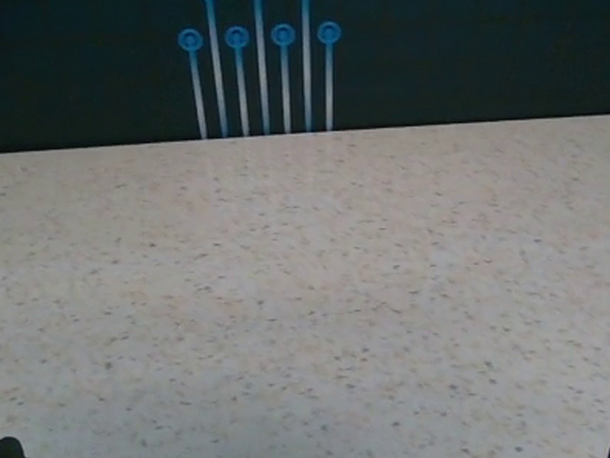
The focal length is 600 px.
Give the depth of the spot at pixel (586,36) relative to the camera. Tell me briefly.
506 millimeters from the camera.
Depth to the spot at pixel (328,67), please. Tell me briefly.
Approximately 506 millimeters.
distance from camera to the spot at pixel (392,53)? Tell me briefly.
Depth: 503 millimeters.
